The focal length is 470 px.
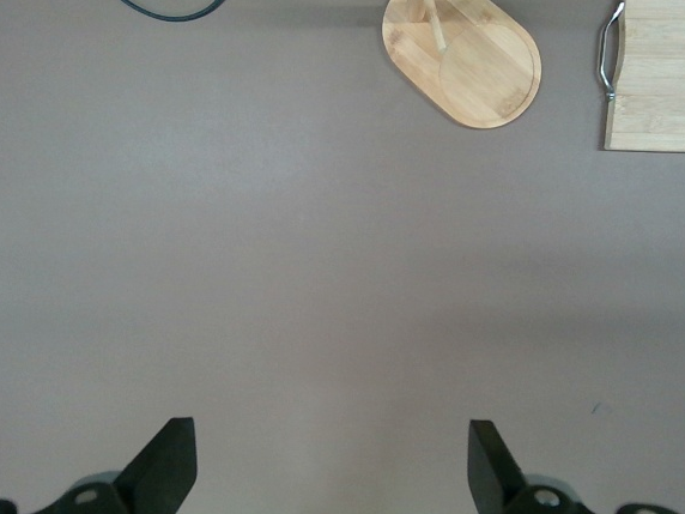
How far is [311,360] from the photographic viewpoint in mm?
659

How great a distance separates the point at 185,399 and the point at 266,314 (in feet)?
0.592

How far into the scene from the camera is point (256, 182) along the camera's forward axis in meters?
0.635

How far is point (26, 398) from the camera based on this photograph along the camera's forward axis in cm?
70.2

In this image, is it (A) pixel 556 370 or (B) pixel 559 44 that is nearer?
(B) pixel 559 44

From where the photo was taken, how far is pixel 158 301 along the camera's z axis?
0.666 m

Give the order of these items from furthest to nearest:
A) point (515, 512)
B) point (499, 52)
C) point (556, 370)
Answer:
point (556, 370), point (499, 52), point (515, 512)

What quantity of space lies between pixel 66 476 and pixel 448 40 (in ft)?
2.742

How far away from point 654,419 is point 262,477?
1.884 feet

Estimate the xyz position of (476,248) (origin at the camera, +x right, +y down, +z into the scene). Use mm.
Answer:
(181, -11, 623)

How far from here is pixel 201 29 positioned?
2.019 ft

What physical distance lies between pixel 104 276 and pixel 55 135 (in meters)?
0.200

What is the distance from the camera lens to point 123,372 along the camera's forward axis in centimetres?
68.4

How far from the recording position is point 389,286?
63.8 cm

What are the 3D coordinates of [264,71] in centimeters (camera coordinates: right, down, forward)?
(-10.2, -24.2, 61.6)

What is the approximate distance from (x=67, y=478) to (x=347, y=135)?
0.667 meters

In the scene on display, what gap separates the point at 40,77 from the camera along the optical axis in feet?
2.100

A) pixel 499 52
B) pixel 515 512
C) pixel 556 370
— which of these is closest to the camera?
pixel 515 512

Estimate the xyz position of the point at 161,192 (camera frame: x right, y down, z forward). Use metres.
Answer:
(-0.248, -0.088, 0.647)

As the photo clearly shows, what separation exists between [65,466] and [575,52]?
0.935m

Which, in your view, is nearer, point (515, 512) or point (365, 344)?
point (515, 512)

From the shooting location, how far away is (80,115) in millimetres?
642

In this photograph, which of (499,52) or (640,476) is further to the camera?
(640,476)
